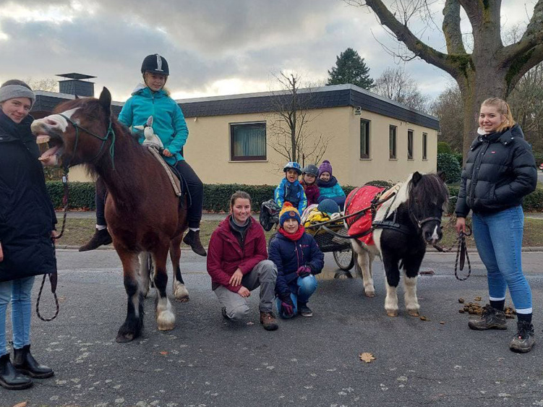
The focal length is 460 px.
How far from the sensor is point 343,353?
13.2 ft

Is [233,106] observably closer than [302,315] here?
No

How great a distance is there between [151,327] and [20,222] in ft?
6.33

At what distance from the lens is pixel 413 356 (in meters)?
3.95

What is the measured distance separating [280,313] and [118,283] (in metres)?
2.79

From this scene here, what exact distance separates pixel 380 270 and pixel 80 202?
1240 centimetres

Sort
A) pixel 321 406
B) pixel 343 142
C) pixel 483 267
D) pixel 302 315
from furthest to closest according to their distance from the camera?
pixel 343 142, pixel 483 267, pixel 302 315, pixel 321 406

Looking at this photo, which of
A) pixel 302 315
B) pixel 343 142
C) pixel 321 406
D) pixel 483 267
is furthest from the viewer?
pixel 343 142

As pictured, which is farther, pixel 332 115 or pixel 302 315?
pixel 332 115

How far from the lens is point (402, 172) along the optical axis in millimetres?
23190

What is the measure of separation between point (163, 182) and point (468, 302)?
154 inches

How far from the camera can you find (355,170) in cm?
1753

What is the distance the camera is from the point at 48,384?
135 inches

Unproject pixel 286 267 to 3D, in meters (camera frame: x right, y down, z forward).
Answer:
(0.17, 0.71, 5.12)

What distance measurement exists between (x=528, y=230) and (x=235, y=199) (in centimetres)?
880

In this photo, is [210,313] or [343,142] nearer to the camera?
[210,313]

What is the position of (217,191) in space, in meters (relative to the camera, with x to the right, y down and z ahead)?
(-1.79, -0.41, 15.22)

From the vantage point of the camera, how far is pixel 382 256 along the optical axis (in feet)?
16.7

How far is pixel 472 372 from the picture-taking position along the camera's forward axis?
3.62 metres

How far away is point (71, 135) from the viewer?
353 cm

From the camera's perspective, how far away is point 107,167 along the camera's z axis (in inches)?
157

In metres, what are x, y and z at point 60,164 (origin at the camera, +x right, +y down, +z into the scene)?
(-1.60, -0.30, 3.44)

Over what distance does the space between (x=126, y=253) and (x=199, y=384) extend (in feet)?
5.18
